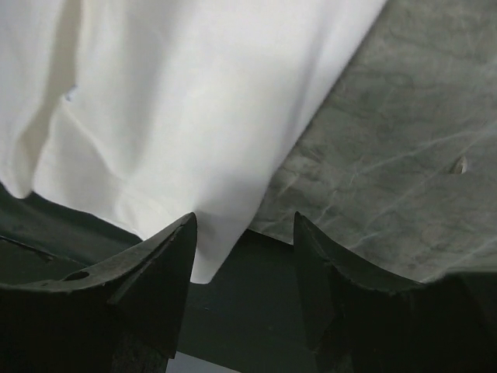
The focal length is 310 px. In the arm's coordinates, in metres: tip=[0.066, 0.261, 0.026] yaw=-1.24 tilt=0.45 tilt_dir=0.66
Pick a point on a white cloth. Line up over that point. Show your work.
White cloth: at (197, 93)
Where the gripper would land: (247, 212)
Offset right in the picture ≈ -0.021 m
Offset up in the picture ≈ 0.059 m
Picture right, in the arm's axes = (cos(yaw), sin(yaw)) = (cos(-1.24), sin(-1.24)) = (0.325, -0.946)
Picture up, in the arm's axes = (-sin(yaw), cos(yaw)) = (0.946, 0.325)
Move = offset right × picture right + offset up × picture up = -0.021 × (0.325, -0.946) + 0.059 × (0.946, 0.325) = (0.049, 0.039) m
Target = tip + move = (0.066, 0.261) + (0.049, 0.039) = (0.115, 0.300) m
Distance to move = √(0.049² + 0.039²) = 0.063 m
Lined up before moving (within 0.02 m)? 0.063 ≥ 0.02, so no
